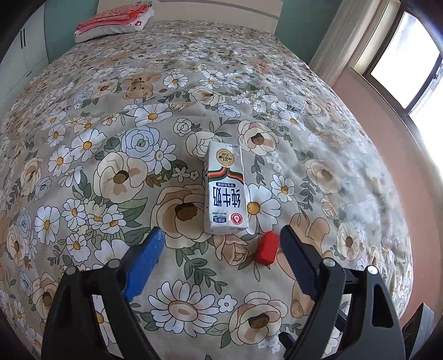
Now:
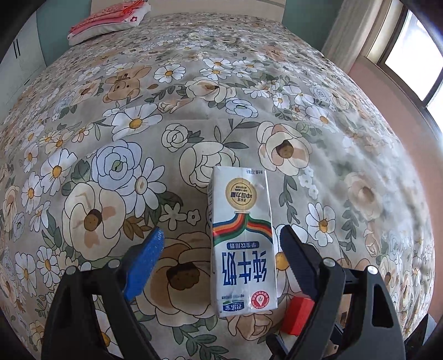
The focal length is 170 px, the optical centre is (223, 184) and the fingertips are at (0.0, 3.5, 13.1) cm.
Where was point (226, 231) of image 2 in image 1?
[215, 176]
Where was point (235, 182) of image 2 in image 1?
[221, 150]
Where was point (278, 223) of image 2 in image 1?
[250, 182]
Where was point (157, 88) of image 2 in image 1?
[167, 92]
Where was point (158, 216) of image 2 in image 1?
[171, 173]
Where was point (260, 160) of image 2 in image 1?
[239, 144]
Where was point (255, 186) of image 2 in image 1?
[234, 154]
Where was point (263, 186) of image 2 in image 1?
[238, 154]
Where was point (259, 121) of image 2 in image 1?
[240, 120]
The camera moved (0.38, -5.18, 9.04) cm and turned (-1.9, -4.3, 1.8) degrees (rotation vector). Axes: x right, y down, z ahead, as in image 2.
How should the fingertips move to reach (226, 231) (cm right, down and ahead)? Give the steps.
Same point in image 1: (215, 176)
Lens distortion: small
With the camera's turn undone = (215, 176) rotated by (1.9, 4.3, -1.8) degrees = (227, 170)
Parallax in y = 170 - 231 = -61 px
Pixels from centre = 170 - 184 = -14 px
Depth = (focal length * move down - pixels from centre * move ahead) / parallax = (170 * (-5.18) - (-14) * 9.04) / (-61) = (-880.6 - (-126.56)) / (-61) = -754.04 / (-61) = 12.4 cm
Right of the camera: about 0.2 cm
Down from the camera: about 3.6 cm
Offset = (right, down, depth) - fingertips = (0.2, 3.6, 12.4) - (0.0, 3.5, 13.1) = (0.2, 0.1, -0.7) cm
Between the fingers? yes
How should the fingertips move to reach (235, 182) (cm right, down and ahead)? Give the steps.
Same point in image 1: (221, 150)
Lens distortion: small
With the camera's turn undone = (221, 150) rotated by (1.9, 4.3, -1.8) degrees = (233, 144)
Parallax in y = 144 - 182 = -38 px
Pixels from centre = 144 - 184 = -40 px
Depth = (focal length * move down - pixels from centre * move ahead) / parallax = (170 * (-5.18) - (-40) * 9.04) / (-38) = (-880.6 - (-361.6)) / (-38) = -519 / (-38) = 13.7 cm
Right of the camera = (x - centre x) * depth / focal length = (235 - 223) * 13.7 / 170 = 1.0 cm
Down from the camera = (y - centre y) * depth / focal length = (182 - 184) * 13.7 / 170 = -0.2 cm
Offset = (right, down, depth) - fingertips = (1.0, -0.2, 13.7) - (0.0, 3.5, 13.1) = (1.0, -3.7, 0.6) cm
Between the fingers? no
